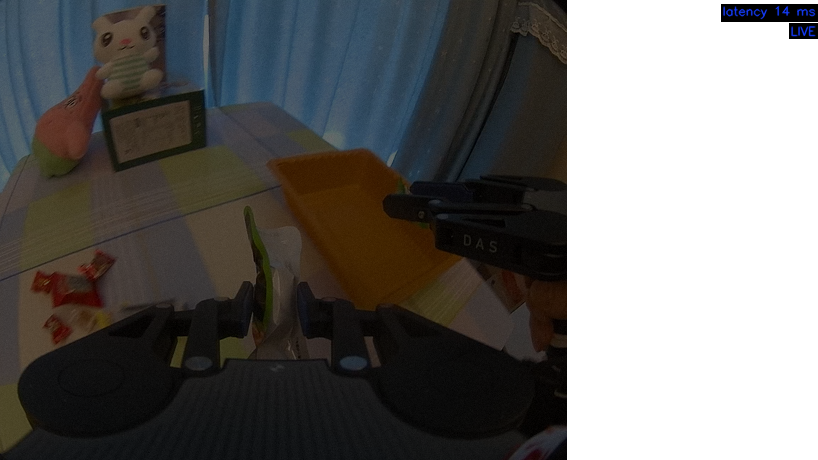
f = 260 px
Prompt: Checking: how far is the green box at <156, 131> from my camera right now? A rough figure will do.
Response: About 44 cm.

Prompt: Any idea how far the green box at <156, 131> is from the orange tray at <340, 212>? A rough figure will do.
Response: About 37 cm.

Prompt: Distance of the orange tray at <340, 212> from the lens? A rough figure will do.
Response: About 43 cm.

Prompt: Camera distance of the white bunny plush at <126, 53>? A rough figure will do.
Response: About 34 cm.

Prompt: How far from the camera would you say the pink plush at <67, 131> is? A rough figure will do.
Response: About 38 cm.

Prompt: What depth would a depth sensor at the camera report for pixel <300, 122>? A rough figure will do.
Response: About 67 cm.

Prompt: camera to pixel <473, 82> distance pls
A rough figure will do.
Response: About 80 cm.

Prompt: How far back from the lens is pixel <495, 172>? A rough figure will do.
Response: About 84 cm.

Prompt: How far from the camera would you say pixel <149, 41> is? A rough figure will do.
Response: About 36 cm.

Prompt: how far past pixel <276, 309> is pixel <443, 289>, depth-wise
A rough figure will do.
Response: About 20 cm.

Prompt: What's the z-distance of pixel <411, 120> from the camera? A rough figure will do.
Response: About 100 cm.

